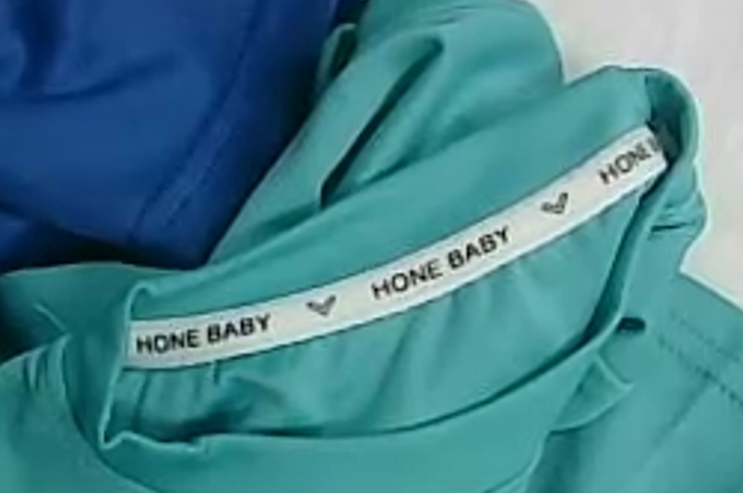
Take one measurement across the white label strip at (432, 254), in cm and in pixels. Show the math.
Real size ≈ 11.0 cm
Opposite edges: (140, 367), (667, 164)
Size in the image = sqrt((667 - 140)^2 + (367 - 164)^2) = 565 px
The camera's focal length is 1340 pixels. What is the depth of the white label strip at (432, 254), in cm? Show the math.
Depth = focal length * real size / size in the image = 1340 * 11.0 / 565 = 26.1 cm
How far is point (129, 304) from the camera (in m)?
0.260
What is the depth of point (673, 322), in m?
0.287
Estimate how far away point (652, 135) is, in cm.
26.7
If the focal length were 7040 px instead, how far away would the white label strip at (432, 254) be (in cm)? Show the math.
Depth = focal length * real size / size in the image = 7040 * 11.0 / 565 = 137.1 cm
